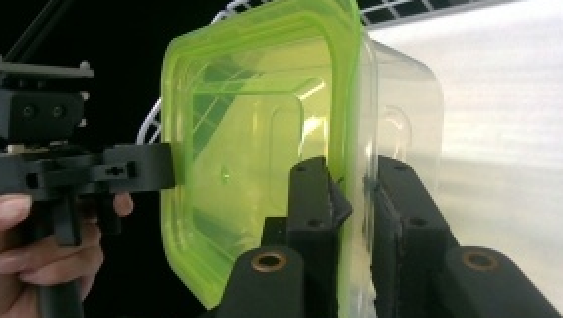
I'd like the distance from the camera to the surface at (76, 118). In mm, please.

301 millimetres.

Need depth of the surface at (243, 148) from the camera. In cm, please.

20.5 centimetres.

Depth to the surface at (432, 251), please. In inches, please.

2.8 inches.

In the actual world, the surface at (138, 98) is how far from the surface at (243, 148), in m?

1.012 metres.

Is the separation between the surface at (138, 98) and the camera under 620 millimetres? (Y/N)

N.

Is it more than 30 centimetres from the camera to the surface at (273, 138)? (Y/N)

N.

